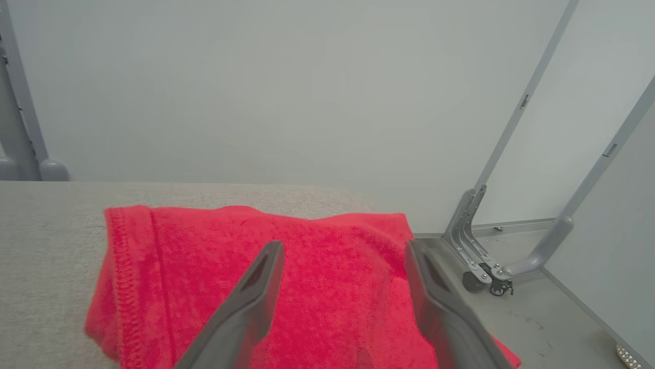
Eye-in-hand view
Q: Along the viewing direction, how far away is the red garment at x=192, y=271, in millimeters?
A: 128 millimeters
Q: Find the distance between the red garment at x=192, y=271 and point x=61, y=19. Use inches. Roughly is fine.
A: 22 inches
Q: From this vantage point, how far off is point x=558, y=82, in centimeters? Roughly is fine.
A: 75 centimeters
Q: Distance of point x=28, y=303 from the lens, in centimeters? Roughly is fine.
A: 17 centimeters
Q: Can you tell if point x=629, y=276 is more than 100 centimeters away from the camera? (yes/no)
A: No
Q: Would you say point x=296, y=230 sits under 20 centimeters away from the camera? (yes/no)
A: Yes
